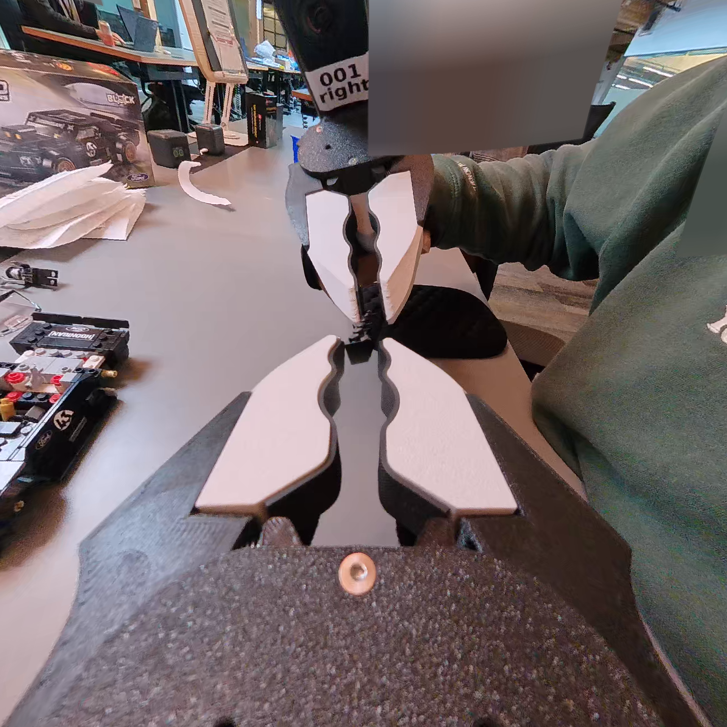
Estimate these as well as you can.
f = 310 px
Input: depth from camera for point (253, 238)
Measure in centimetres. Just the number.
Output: 46.5
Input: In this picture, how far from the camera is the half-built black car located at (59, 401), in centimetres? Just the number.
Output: 18.8
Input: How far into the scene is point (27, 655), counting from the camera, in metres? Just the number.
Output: 0.130
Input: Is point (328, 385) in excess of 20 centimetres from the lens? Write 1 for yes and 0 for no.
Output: 0
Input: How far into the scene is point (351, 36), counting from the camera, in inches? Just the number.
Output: 6.1
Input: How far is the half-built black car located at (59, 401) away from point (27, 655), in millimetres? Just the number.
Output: 124
